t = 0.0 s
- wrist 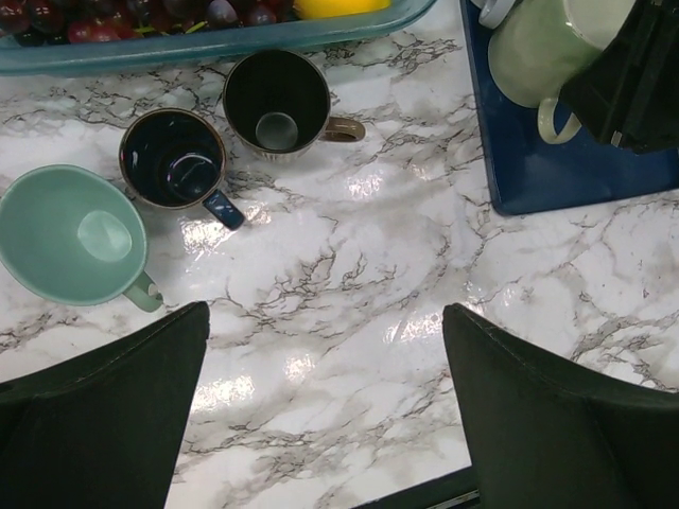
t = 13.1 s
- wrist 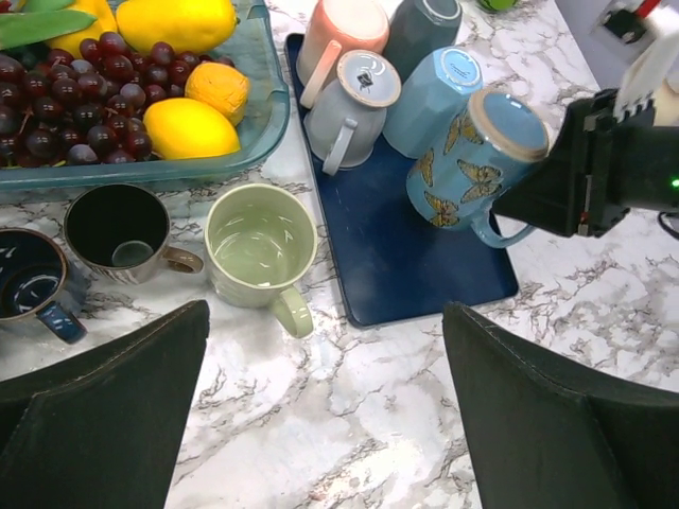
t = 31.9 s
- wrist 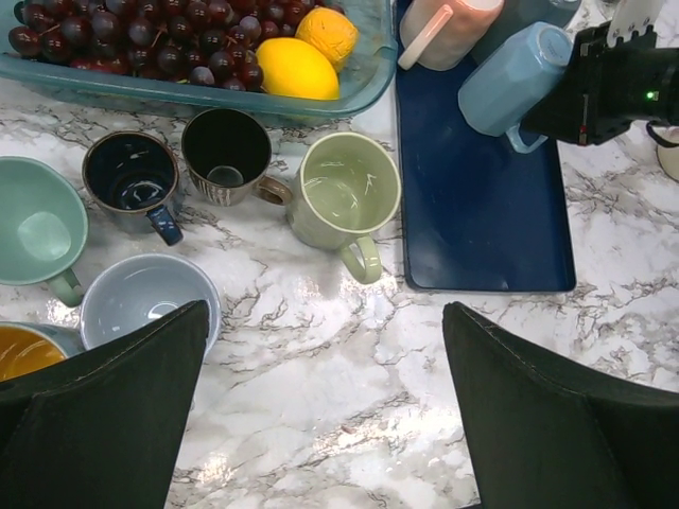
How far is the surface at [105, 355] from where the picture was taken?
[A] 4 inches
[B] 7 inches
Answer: [A]
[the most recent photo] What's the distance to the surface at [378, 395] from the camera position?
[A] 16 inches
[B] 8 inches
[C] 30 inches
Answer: [A]
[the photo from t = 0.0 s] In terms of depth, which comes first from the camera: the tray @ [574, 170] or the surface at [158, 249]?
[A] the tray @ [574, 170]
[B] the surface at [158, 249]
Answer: [B]
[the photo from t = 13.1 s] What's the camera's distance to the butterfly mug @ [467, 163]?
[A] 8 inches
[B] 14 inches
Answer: [B]
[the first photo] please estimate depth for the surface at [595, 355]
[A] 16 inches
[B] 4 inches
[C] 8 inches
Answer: [A]
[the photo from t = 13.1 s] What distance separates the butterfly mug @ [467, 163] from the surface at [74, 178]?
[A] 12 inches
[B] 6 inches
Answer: [A]
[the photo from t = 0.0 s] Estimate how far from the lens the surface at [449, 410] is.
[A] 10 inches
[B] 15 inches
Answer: [B]
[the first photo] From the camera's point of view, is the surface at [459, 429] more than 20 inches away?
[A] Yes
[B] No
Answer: [B]
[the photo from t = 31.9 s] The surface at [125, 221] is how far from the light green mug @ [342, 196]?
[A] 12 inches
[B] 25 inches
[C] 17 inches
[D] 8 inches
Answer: [D]
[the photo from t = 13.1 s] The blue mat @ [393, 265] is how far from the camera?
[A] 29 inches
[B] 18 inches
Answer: [B]
